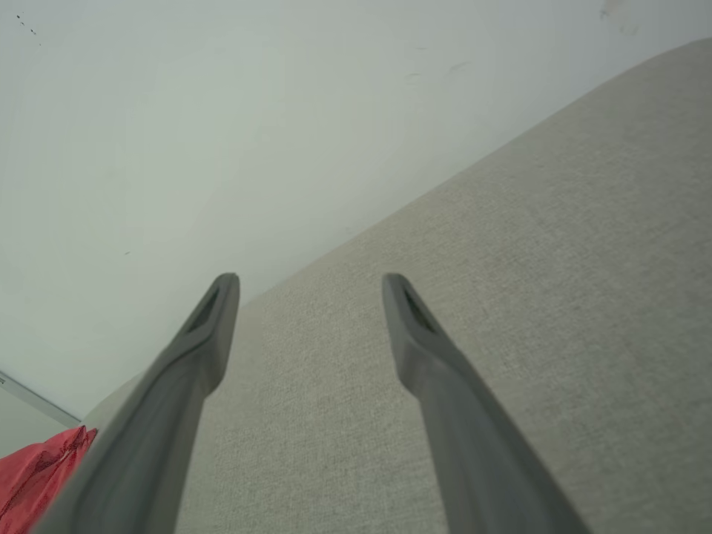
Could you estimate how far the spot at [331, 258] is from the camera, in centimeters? 47.0
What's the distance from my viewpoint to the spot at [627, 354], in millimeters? 196
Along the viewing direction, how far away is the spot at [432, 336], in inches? 3.4
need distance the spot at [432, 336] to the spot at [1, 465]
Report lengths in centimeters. 62.0
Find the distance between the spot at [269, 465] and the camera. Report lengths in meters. 0.264
